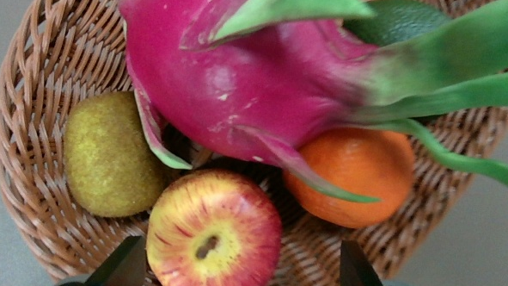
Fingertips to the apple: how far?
1.9cm.
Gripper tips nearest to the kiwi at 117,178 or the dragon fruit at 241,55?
The kiwi.
